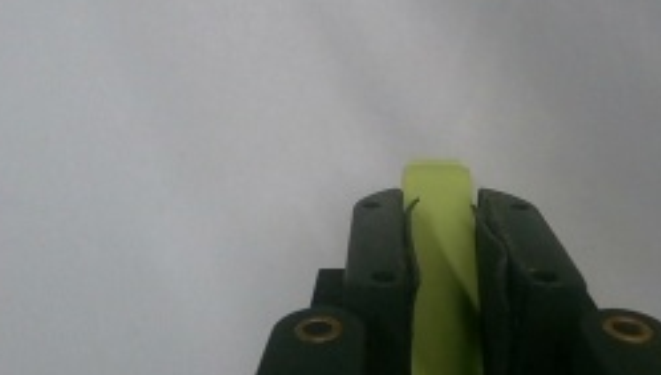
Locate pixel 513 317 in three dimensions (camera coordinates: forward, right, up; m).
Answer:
(0.074, 0.024, -0.017)

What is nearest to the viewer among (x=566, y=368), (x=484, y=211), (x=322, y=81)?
(x=566, y=368)

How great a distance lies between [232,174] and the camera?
15.1 centimetres

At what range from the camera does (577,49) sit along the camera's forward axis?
15.2 cm

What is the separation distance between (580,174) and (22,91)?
0.152 meters

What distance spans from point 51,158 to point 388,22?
0.319ft

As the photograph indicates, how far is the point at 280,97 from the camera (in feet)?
0.521

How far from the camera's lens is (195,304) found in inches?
5.41

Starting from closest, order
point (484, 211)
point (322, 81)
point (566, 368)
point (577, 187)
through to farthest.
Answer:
point (566, 368) → point (484, 211) → point (577, 187) → point (322, 81)

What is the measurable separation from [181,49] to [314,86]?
4.1 cm

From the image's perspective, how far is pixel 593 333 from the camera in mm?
66

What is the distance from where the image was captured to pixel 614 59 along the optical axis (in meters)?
0.149

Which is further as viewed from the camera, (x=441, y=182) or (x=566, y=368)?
(x=441, y=182)

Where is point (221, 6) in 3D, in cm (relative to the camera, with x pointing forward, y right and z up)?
(17.5, -3.1, 5.2)

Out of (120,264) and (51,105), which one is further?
(51,105)

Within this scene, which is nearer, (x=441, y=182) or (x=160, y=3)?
(x=441, y=182)

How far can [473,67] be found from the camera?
6.05 inches

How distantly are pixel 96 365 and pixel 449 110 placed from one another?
0.105 meters

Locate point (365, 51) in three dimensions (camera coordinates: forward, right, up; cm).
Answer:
(16.1, 1.0, 3.7)

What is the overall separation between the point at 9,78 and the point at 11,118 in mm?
14

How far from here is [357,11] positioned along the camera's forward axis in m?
0.167

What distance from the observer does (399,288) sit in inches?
2.89
